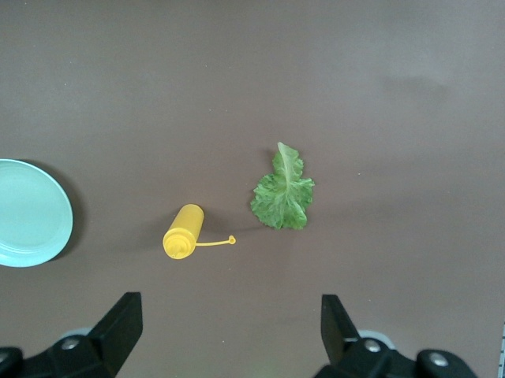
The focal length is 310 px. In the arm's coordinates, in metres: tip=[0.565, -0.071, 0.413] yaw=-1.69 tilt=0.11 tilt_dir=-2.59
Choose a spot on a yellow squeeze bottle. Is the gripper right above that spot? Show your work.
Yellow squeeze bottle: at (181, 236)
Spot straight below the gripper: (231, 177)
Gap right in the image ~ -0.073 m
Gap up in the image ~ -0.058 m
Image right, in the arm's axes = (cos(yaw), sin(yaw)) = (cos(-1.69), sin(-1.69)) = (-0.119, -0.993)
Image up, in the arm's axes = (-sin(yaw), cos(yaw)) = (0.993, -0.119)
Move = gap right * image right + gap up * image up = -0.073 * (-0.119, -0.993) + (-0.058) * (0.993, -0.119) = (-0.049, 0.079) m
Goal = tip + move = (0.565, -0.071) + (-0.049, 0.079) = (0.516, 0.008) m
Distance to move = sqrt((-0.049)**2 + 0.079**2) = 0.093 m
Lined up (within 0.02 m)? 0.093 >= 0.02, so no
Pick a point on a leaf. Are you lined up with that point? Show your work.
Leaf: at (281, 201)
Spot straight below the gripper: (231, 177)
Gap right in the image ~ 0.092 m
Gap up in the image ~ -0.044 m
Image right, in the arm's axes = (cos(yaw), sin(yaw)) = (cos(-1.69), sin(-1.69)) = (-0.119, -0.993)
Image up, in the arm's axes = (-sin(yaw), cos(yaw)) = (0.993, -0.119)
Move = gap right * image right + gap up * image up = 0.092 * (-0.119, -0.993) + (-0.044) * (0.993, -0.119) = (-0.055, -0.086) m
Goal = tip + move = (0.565, -0.071) + (-0.055, -0.086) = (0.510, -0.157) m
Distance to move = sqrt((-0.055)**2 + (-0.086)**2) = 0.102 m
Lined up (within 0.02 m)? 0.102 >= 0.02, so no
